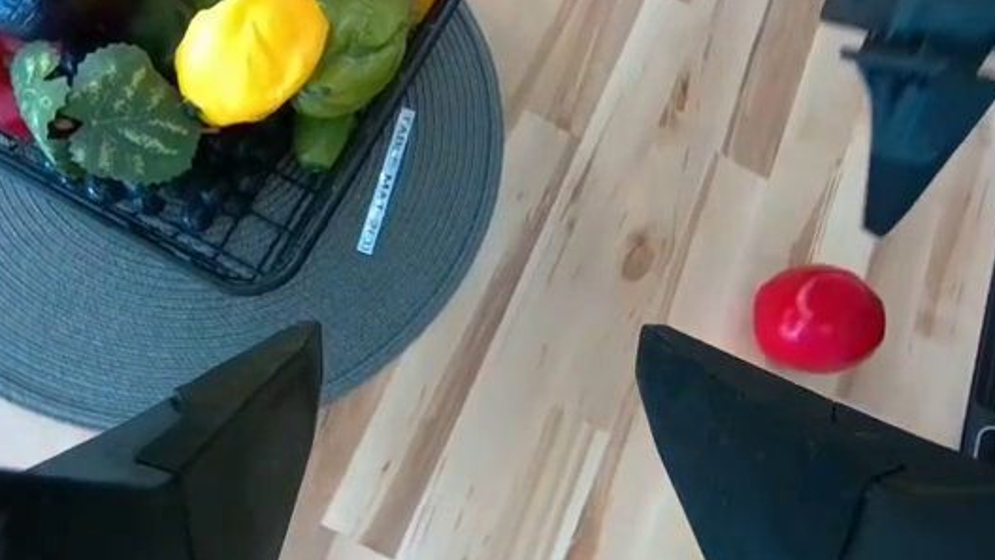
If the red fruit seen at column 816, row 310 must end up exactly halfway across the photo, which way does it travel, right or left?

left

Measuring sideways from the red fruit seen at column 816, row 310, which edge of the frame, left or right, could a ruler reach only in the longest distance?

left

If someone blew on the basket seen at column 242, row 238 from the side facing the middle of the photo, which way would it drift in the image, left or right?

left

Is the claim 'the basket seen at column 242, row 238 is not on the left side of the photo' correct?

no

